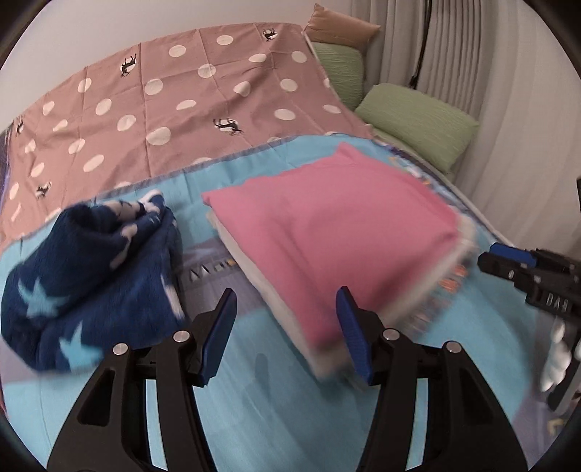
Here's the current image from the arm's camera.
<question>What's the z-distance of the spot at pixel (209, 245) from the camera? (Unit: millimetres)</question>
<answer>It's 261mm away.</answer>
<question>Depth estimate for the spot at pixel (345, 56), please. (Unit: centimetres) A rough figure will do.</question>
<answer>Its depth is about 83cm.</answer>
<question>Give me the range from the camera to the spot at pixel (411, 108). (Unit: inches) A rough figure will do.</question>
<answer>29in, roughly.</answer>
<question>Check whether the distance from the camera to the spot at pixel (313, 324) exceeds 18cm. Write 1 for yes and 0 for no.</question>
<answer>0</answer>
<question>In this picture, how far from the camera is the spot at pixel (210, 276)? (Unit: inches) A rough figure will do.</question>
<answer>It's roughly 8in from the lens.</answer>
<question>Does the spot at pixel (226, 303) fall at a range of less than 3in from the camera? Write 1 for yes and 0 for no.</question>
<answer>0</answer>
